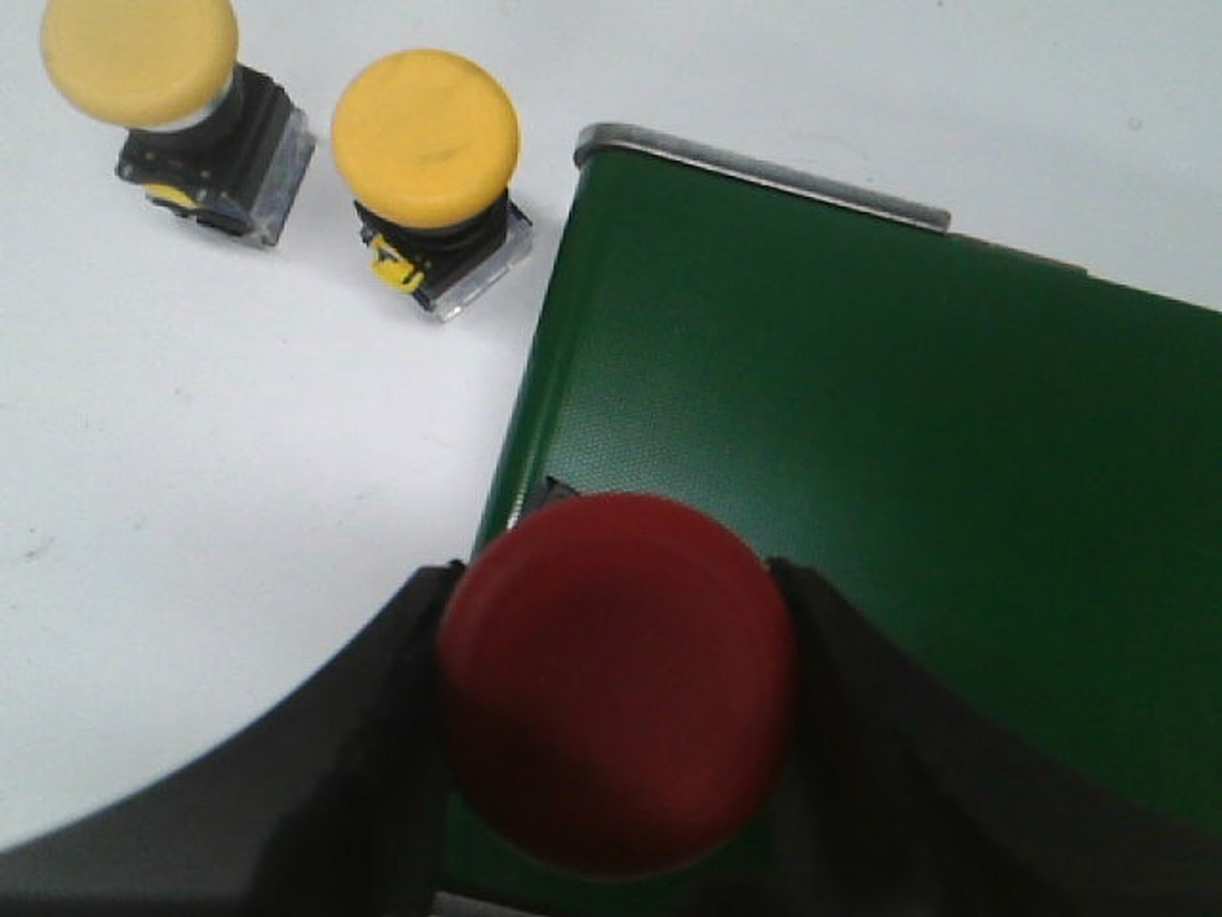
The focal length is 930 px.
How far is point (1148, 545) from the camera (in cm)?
19.4
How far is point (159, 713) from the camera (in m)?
0.238
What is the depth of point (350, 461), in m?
0.253
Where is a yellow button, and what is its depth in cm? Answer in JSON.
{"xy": [422, 125], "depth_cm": 19.2}
